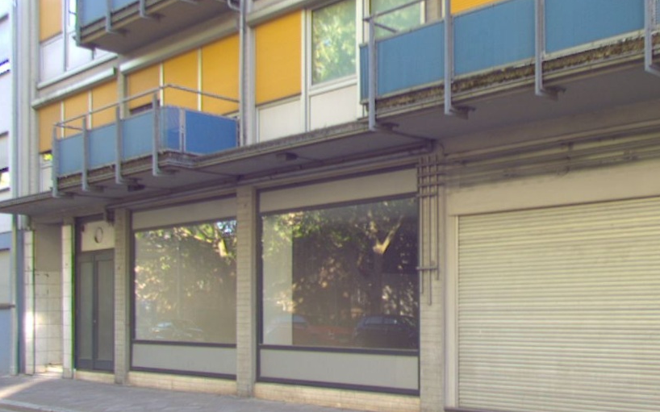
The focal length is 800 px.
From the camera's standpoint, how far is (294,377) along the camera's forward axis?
1239 cm

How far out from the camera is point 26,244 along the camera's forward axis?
19.3 m

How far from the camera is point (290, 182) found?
12.8m

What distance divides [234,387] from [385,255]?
8.54 meters

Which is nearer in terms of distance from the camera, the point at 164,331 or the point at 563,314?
the point at 563,314

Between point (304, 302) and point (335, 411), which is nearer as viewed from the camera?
point (335, 411)

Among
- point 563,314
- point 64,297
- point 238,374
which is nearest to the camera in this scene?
point 563,314

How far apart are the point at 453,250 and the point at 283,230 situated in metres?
4.13

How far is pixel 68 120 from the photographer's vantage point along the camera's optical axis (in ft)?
60.5

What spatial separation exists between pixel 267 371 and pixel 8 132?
35.6ft

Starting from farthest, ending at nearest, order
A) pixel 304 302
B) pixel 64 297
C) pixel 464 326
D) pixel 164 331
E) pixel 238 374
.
pixel 304 302, pixel 64 297, pixel 164 331, pixel 238 374, pixel 464 326

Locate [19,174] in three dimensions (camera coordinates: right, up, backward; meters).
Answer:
(-7.19, 0.66, -19.79)

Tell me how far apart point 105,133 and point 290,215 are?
350cm

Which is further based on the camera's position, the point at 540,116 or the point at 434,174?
the point at 434,174

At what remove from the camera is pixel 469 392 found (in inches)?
391

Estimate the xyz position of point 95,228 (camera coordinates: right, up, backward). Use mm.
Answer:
(-4826, -502, -17334)

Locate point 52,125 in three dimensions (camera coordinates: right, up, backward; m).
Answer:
(-6.13, 1.70, -18.99)

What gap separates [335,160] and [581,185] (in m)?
4.03

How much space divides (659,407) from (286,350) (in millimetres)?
6079

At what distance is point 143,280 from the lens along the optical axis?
16.4 m

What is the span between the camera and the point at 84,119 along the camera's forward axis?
14682 millimetres

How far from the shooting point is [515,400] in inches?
370

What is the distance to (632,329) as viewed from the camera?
27.7ft
